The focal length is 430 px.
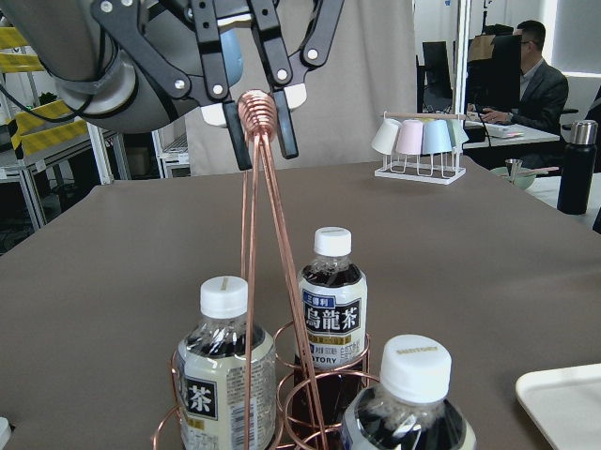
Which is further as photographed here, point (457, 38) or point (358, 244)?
point (457, 38)

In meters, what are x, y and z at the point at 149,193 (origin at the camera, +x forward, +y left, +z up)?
(1.298, 0.454, 0.090)

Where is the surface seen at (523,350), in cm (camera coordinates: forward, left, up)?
(52.7, -26.9, -15.4)

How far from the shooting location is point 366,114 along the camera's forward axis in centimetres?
198.5

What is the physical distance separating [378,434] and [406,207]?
86.6 centimetres

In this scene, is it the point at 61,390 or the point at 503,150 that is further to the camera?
the point at 503,150

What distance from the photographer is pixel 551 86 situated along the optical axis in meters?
2.518

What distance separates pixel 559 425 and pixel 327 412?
23.3 centimetres

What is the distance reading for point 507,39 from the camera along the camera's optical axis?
1.966m

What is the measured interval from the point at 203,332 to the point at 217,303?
2.9 centimetres

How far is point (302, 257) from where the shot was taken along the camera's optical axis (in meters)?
0.813

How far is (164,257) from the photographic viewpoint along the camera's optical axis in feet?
2.814

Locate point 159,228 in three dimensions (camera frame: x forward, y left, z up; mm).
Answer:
(1014, 333, -11)

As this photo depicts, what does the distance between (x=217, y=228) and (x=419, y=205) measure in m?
0.474

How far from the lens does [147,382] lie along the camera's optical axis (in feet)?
1.710

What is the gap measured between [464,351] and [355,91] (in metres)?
1.605

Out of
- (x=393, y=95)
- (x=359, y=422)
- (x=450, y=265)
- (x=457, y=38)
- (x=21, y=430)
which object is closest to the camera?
(x=359, y=422)

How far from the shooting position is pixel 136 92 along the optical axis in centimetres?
50.6

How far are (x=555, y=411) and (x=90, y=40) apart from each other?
0.584 m

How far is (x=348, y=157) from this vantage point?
6.736ft

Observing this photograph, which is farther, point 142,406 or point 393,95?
point 393,95

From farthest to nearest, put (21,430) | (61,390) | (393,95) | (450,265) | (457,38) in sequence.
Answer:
(393,95), (457,38), (450,265), (61,390), (21,430)

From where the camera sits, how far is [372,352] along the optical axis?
54.5cm
